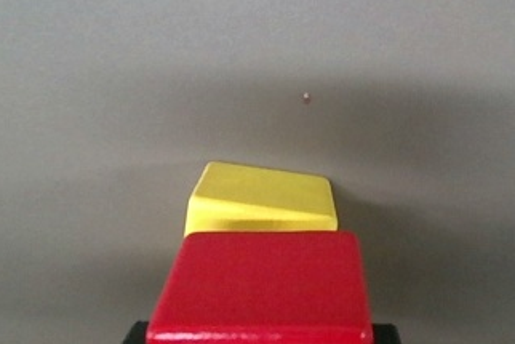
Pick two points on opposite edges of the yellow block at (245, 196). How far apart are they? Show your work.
Actual size ≈ 5.4 cm
Edge pixels: (191, 198), (332, 194)
Size in the image = sqrt((332 - 191)^2 + (198 - 194)^2) = 141 px
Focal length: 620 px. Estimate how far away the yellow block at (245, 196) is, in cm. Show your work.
Depth = focal length * actual size / size in the image = 620 * 5.4 / 141 = 23.7 cm
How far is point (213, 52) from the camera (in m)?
0.243
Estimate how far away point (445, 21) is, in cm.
24.2
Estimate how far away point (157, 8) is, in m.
0.239
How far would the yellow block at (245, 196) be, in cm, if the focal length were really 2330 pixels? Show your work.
Depth = focal length * actual size / size in the image = 2330 * 5.4 / 141 = 89.2 cm
